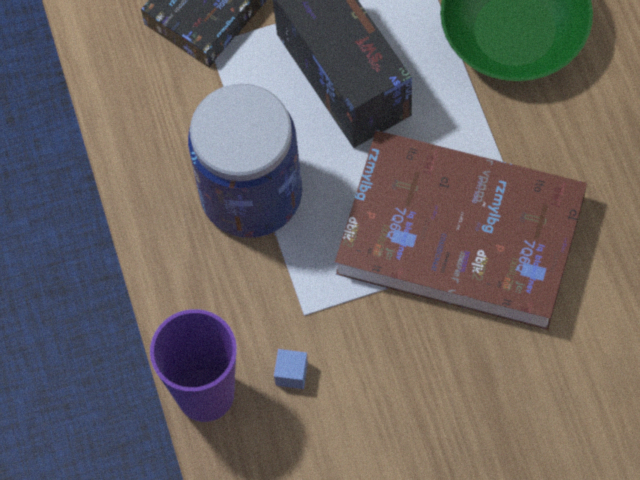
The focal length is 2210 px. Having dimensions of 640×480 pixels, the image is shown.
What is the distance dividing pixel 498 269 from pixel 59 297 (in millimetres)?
858

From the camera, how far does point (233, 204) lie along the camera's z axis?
181.6 centimetres

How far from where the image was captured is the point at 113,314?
8.379 feet

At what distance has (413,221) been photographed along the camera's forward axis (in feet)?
6.087

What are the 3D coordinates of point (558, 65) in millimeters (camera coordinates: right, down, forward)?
(206, -151, 1907)

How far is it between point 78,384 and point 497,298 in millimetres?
823

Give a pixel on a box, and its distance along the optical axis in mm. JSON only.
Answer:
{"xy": [346, 64], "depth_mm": 1860}

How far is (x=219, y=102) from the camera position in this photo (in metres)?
1.791

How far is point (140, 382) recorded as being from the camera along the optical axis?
8.271 feet

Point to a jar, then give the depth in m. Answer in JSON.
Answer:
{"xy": [245, 160], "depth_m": 1.770}

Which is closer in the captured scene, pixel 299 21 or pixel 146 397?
pixel 299 21

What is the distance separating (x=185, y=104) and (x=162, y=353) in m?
0.274

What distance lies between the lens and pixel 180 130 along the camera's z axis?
1930mm

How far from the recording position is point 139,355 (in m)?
2.534

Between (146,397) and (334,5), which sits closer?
(334,5)

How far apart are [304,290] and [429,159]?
0.505 ft

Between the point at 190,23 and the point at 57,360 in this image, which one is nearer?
the point at 190,23

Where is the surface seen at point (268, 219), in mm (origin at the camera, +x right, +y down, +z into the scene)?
(-43, -17, 1852)

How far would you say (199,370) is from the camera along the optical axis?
6.041 feet
